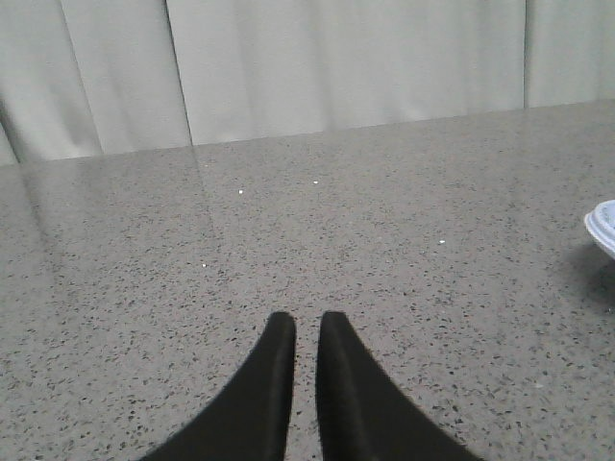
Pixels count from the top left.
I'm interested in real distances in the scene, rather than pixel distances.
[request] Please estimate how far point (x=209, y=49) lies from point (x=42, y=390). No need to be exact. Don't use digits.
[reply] Forty-four centimetres.
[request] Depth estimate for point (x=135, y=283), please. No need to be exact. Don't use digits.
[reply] Thirty-two centimetres.
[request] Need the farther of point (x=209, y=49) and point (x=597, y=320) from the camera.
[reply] Point (x=209, y=49).
